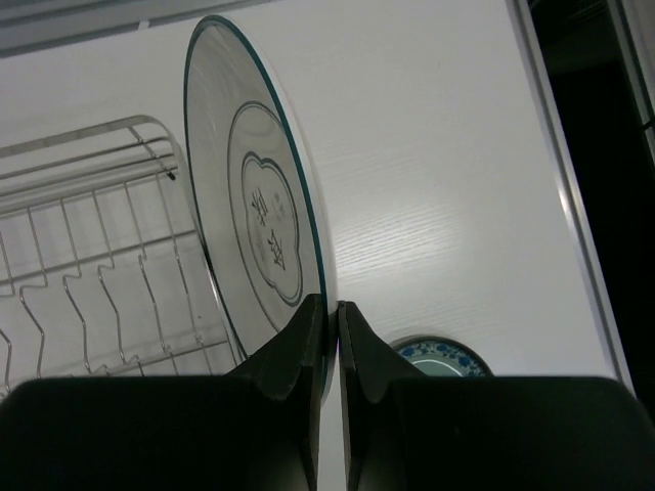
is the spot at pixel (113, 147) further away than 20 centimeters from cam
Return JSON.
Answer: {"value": true}
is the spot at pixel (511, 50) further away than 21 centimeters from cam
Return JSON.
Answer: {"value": true}
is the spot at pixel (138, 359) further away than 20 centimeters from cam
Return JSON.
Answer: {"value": true}
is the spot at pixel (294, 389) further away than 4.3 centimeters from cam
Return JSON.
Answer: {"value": true}
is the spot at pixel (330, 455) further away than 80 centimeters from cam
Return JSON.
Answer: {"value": false}
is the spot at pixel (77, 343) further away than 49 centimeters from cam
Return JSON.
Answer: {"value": false}
